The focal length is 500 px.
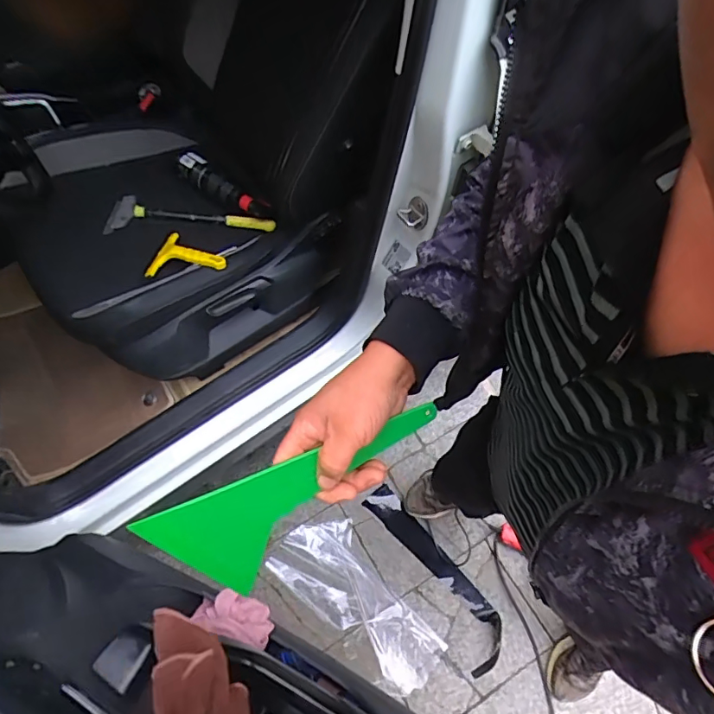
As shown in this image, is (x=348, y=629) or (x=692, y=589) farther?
(x=348, y=629)

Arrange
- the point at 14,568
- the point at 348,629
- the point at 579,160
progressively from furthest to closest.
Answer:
1. the point at 348,629
2. the point at 14,568
3. the point at 579,160

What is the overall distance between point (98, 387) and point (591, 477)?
1362 millimetres

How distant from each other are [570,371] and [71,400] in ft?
4.445

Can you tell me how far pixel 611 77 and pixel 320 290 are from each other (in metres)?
0.985

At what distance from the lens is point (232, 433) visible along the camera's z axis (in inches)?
47.62

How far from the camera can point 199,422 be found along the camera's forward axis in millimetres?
1152

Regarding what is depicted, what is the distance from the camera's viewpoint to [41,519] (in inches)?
39.82

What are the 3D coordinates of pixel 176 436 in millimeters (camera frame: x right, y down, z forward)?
(-415, 184, 1144)

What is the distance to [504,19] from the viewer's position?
0.593 metres

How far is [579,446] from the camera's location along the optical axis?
0.300m

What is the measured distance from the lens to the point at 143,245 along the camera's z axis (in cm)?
109.2

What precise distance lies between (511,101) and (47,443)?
1.356 meters

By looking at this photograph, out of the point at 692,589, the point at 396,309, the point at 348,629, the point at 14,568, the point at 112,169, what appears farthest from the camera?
the point at 348,629

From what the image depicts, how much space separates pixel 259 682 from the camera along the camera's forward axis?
61.2cm

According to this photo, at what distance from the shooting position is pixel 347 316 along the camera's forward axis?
1156mm

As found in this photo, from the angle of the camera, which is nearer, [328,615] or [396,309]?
[396,309]

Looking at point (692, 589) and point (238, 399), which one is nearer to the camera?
point (692, 589)

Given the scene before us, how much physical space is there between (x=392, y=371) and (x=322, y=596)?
1138 millimetres

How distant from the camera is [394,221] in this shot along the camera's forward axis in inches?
36.24

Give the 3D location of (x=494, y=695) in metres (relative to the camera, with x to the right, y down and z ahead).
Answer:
(0.358, 0.878, 1.288)

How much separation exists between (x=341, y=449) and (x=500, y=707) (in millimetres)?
1262

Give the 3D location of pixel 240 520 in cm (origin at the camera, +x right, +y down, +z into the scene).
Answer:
(-10.1, 14.2, 43.0)
